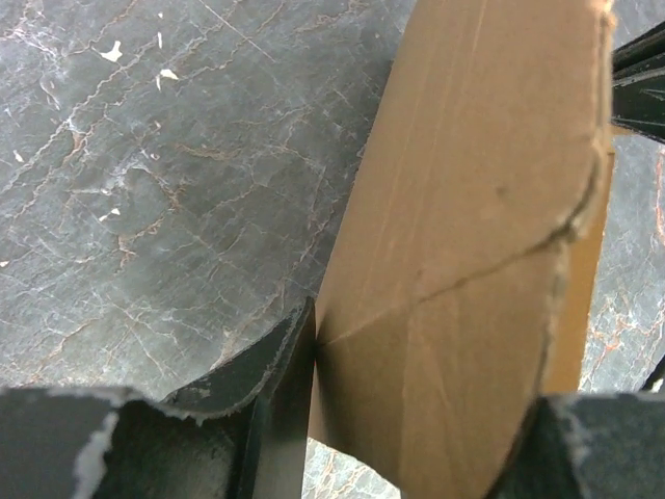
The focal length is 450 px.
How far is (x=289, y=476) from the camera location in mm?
91

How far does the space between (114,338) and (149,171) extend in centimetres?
7.7

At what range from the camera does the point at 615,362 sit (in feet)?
0.986

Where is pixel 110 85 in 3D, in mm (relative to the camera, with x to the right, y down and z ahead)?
(-103, -76, 213)

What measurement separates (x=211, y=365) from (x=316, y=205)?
0.313ft

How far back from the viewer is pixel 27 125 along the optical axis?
0.200 m

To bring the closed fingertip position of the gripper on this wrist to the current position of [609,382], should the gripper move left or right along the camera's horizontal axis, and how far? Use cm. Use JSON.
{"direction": "right", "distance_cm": 18.4}

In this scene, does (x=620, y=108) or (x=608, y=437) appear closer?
(x=608, y=437)

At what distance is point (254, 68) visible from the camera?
238mm

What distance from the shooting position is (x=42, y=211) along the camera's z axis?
198mm

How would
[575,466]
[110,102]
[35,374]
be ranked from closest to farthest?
[575,466], [35,374], [110,102]

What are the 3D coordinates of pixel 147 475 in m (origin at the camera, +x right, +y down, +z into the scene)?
(-0.015, 0.019, 0.038)

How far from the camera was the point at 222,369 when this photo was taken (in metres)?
0.090

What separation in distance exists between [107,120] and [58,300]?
84mm

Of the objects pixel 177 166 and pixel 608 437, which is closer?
pixel 608 437

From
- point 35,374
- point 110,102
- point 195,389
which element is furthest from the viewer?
point 110,102

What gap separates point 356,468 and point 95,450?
0.735ft

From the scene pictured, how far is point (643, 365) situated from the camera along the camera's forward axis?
31.0cm

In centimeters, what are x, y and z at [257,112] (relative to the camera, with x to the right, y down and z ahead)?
(-3.9, -7.1, 23.5)

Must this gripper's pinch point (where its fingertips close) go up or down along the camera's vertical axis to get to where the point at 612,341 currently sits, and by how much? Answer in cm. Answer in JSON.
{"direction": "down", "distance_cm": 4.6}

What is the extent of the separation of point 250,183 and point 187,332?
7.8 centimetres

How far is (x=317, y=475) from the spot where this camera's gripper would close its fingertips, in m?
0.120

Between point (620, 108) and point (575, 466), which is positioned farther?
point (620, 108)

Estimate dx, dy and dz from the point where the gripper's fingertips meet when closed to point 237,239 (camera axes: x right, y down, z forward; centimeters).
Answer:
(-5.3, -2.4, 7.5)

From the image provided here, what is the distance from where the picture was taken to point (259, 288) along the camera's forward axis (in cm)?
22.5

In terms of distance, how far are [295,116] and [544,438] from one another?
22.8cm

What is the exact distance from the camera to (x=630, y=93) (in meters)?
0.215
